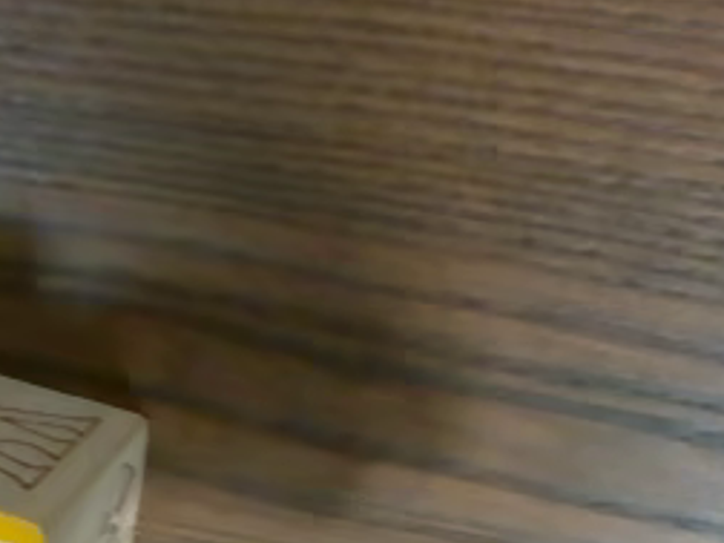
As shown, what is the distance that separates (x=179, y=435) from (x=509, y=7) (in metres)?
0.067

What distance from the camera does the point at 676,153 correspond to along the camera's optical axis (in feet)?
0.353

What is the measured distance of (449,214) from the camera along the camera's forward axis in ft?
0.369

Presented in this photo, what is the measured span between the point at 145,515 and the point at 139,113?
55 millimetres

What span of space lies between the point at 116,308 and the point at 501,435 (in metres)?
0.052

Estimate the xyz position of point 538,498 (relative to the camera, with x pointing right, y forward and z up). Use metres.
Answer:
(0.022, 0.118, -0.029)

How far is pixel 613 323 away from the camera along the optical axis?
4.42 inches

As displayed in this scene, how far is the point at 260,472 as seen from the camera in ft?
0.404

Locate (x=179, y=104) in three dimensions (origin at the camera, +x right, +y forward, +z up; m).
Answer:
(-0.022, 0.113, 0.020)

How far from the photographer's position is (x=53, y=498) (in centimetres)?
10.0

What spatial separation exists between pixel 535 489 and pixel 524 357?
1.8cm

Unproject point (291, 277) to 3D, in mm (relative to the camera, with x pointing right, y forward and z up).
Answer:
(-9, 116, -1)

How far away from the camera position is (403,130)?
0.111 m

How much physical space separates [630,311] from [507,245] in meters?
0.016

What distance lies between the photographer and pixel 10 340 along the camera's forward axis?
0.124m

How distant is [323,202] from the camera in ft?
0.373

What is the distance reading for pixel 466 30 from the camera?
0.352ft

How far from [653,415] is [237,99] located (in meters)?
0.063
